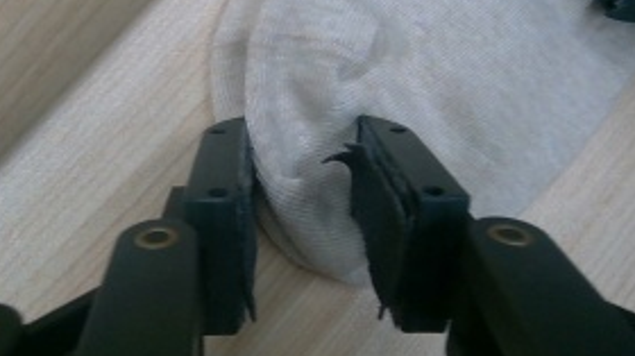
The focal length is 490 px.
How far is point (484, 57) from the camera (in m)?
0.111
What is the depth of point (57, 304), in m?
0.105
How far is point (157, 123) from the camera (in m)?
0.109
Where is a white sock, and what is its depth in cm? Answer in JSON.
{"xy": [409, 17], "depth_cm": 10.0}
